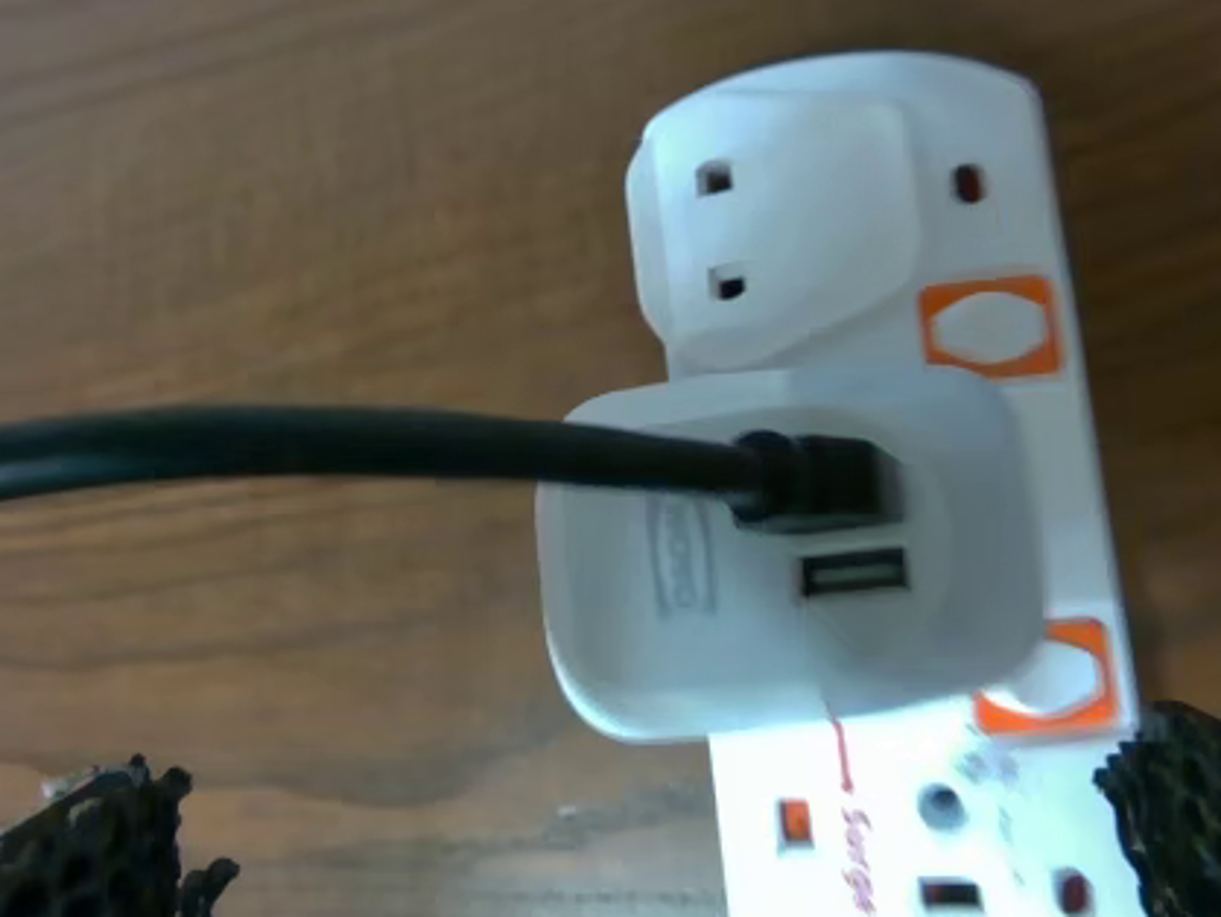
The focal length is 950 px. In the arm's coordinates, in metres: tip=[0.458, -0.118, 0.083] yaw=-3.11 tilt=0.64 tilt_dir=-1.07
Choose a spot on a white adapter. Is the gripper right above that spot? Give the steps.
White adapter: at (722, 626)
Going straight down, the gripper lands at: (739, 739)
Gap right in the picture ≈ 0.006 m
Gap up in the picture ≈ 0.019 m
Picture right, in the arm's axes = (cos(yaw), sin(yaw)) = (cos(-3.11), sin(-3.11)) = (-1.000, -0.032)
Picture up, in the arm's axes = (-sin(yaw), cos(yaw)) = (0.032, -1.000)
Move = gap right × picture right + gap up × picture up = 0.006 × (-1.000, -0.032) + 0.019 × (0.032, -1.000) = (-0.005, -0.019) m
Goal = tip + move = (0.458, -0.118) + (-0.005, -0.019) = (0.453, -0.137) m
Length of the move = √((-0.005)² + (-0.019)²) = 0.01965 m
Lined up (within 0.02 m)? 0.01965 < 0.02, so yes
